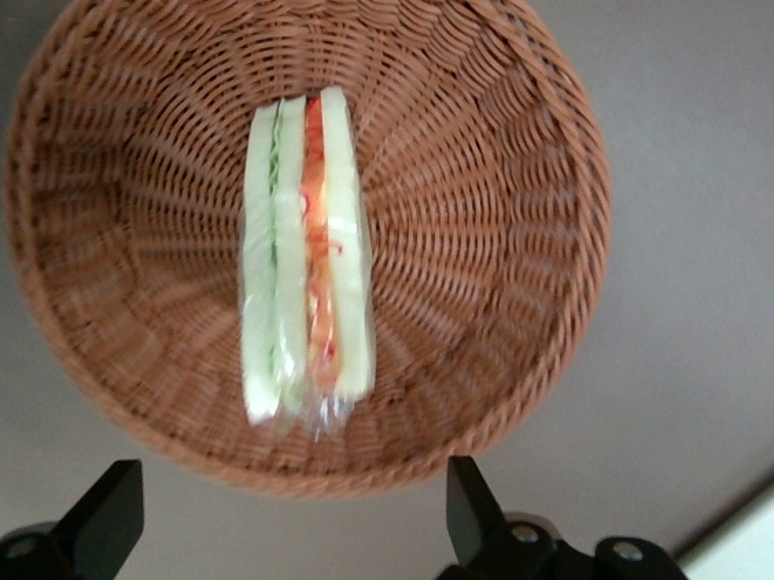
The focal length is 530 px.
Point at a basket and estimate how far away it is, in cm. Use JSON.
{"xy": [65, 126], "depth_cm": 25.4}
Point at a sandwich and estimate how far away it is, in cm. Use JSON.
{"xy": [308, 280], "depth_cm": 21.3}
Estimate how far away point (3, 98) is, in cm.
29.2
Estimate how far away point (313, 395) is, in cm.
20.6
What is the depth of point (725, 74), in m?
0.280
